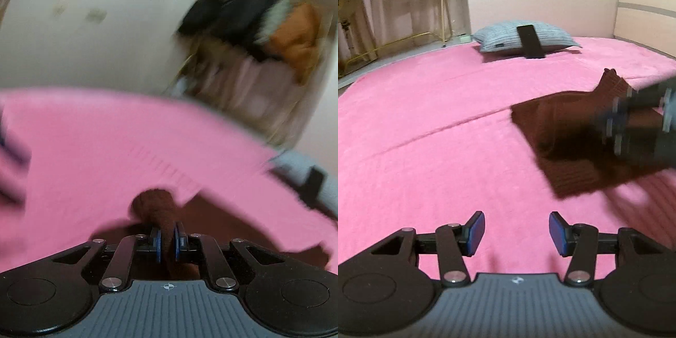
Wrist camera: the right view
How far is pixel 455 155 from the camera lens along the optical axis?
1.050ft

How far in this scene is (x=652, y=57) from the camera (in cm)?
82.5

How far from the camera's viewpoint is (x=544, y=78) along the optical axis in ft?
1.794

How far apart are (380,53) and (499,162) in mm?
1756

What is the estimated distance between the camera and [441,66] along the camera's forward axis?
0.765 meters

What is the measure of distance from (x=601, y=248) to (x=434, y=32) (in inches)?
71.77

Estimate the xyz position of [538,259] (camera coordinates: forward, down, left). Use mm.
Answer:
(191, 87, -30)

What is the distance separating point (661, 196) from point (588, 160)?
0.382 ft

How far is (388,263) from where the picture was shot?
0.062 metres

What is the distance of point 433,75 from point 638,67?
789 millimetres

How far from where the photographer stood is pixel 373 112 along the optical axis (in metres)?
0.501

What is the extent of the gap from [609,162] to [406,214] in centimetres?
27.8

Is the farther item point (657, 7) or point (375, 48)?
point (375, 48)

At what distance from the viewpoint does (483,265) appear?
0.190m

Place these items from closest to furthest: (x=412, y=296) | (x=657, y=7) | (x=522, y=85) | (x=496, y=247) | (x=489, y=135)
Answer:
(x=412, y=296), (x=496, y=247), (x=489, y=135), (x=522, y=85), (x=657, y=7)

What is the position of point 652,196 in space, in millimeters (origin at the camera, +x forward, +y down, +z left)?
(224, 36, -184)

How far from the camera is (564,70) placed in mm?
606

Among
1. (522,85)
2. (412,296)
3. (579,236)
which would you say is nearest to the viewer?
(412,296)

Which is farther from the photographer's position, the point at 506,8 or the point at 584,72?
the point at 506,8

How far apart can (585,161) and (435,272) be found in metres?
0.232

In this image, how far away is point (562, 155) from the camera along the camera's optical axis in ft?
0.962

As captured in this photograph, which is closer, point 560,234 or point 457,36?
point 560,234

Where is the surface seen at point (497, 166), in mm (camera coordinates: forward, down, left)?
(293, -4, 13)
